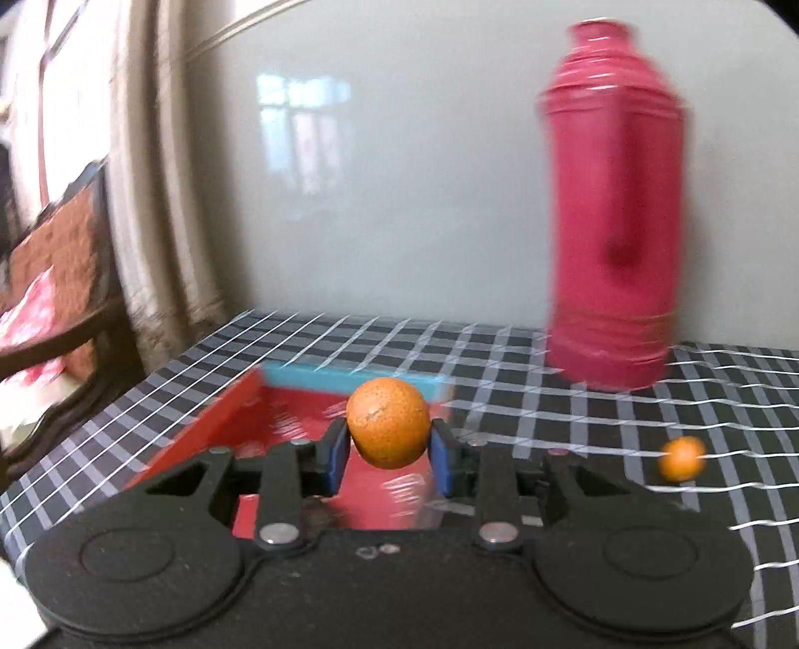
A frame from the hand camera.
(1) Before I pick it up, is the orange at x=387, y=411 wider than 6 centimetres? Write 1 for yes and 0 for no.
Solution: 0
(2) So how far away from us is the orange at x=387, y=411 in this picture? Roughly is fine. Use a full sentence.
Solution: Along the camera's viewing axis, the orange at x=387, y=411 is 12 centimetres out.
